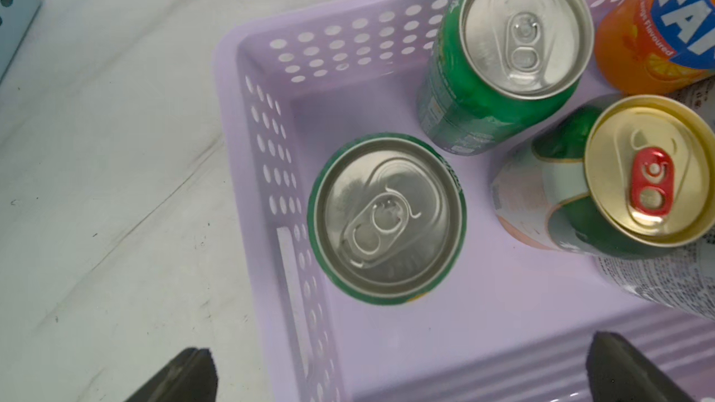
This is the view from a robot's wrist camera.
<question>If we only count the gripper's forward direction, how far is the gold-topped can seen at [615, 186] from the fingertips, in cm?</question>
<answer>~5.6 centimeters</answer>
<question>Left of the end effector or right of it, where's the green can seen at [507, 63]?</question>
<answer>Right</answer>
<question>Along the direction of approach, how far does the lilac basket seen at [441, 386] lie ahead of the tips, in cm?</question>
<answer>~8.2 centimeters</answer>
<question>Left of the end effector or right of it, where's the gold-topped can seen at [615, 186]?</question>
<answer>Right</answer>
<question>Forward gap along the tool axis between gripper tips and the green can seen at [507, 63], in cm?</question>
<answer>~8.1 centimeters</answer>
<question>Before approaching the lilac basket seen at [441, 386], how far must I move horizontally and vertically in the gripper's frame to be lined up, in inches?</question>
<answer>1.5 inches right, then 5.5 inches down</answer>
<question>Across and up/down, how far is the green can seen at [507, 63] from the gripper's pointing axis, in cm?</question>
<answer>5.0 centimeters right, then 4.9 centimeters up</answer>
